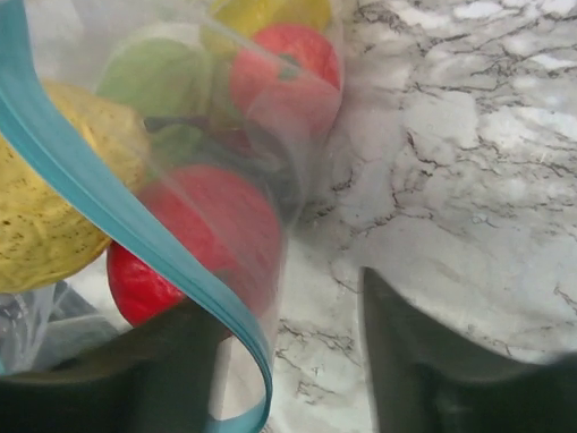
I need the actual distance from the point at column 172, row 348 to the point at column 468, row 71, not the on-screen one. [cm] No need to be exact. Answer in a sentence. I get 21 cm.
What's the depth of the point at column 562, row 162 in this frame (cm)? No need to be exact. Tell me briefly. Maybe 20 cm.
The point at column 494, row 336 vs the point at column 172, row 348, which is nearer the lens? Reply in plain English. The point at column 172, row 348, by the look of it.
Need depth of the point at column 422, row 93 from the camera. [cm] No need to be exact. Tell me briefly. 25 cm or so.
